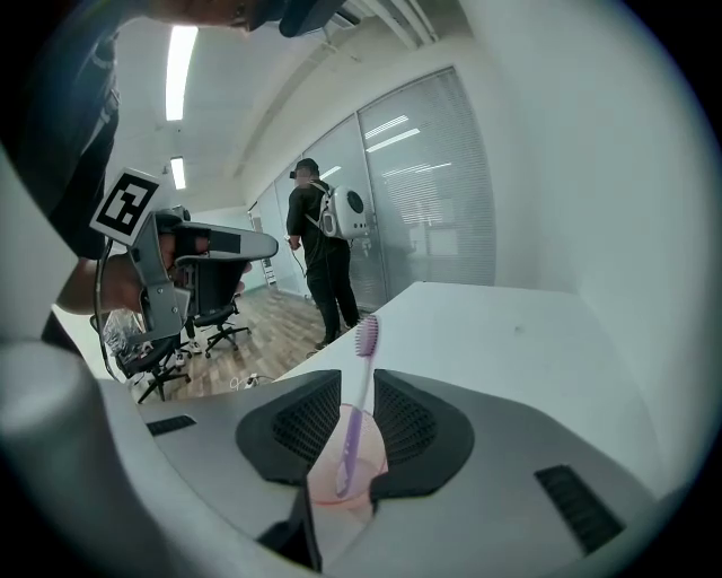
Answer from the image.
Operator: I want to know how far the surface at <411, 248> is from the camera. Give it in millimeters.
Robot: From the viewpoint of this photo, the surface at <411, 248> is 1577 mm away.
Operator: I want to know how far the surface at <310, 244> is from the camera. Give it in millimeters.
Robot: From the viewpoint of this photo, the surface at <310, 244> is 1262 mm away.
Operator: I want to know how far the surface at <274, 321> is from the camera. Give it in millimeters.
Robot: From the viewpoint of this photo, the surface at <274, 321> is 2408 mm away.
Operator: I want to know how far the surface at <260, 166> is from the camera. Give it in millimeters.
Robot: From the viewpoint of this photo, the surface at <260, 166> is 2933 mm away.
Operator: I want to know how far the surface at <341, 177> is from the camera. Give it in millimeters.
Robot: From the viewpoint of this photo, the surface at <341, 177> is 1795 mm away.
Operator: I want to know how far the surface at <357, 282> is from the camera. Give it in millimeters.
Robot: From the viewpoint of this photo, the surface at <357, 282> is 2235 mm away.
